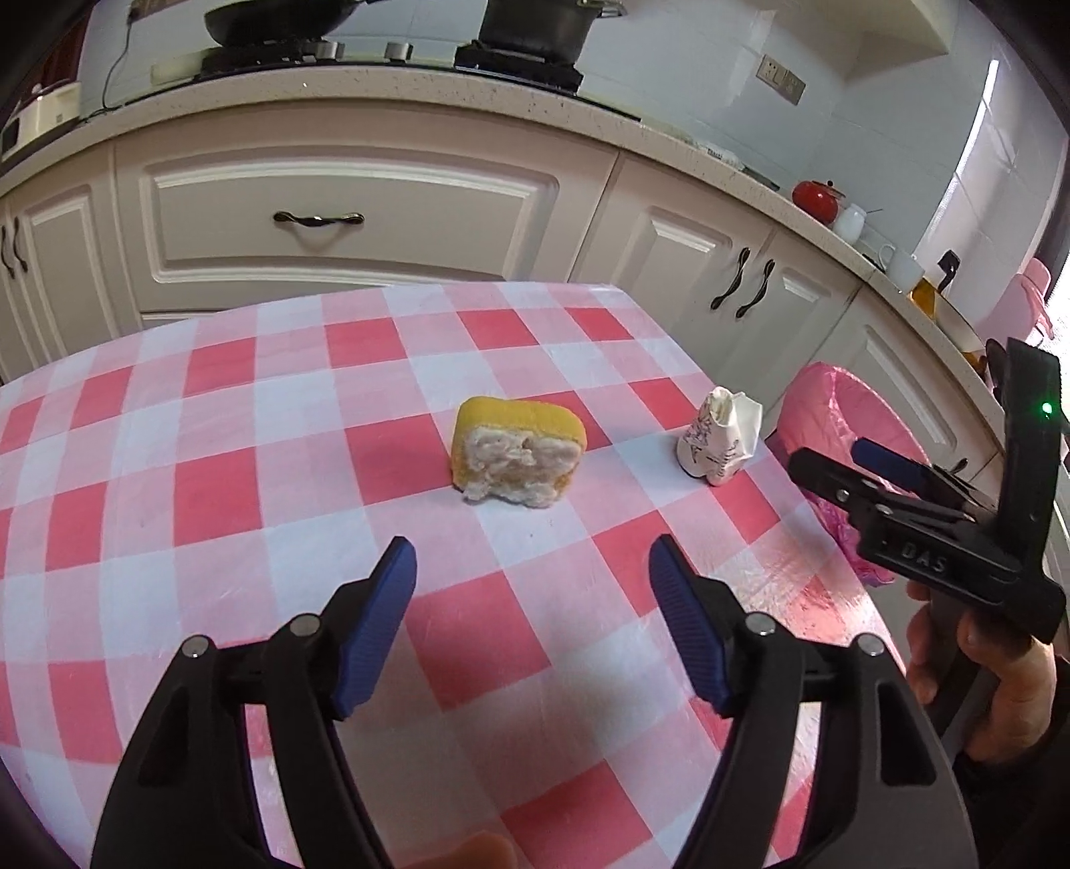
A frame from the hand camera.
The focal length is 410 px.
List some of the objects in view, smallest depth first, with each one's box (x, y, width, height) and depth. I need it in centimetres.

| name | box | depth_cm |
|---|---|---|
| yellow sponge | [451, 396, 135, 111] | 19.9 |
| crumpled paper cup | [677, 387, 86, 99] | 24.7 |
| pink trash bin | [770, 363, 159, 222] | 30.1 |
| white mug | [832, 204, 35, 41] | 68.4 |
| red teapot | [792, 180, 53, 46] | 74.7 |

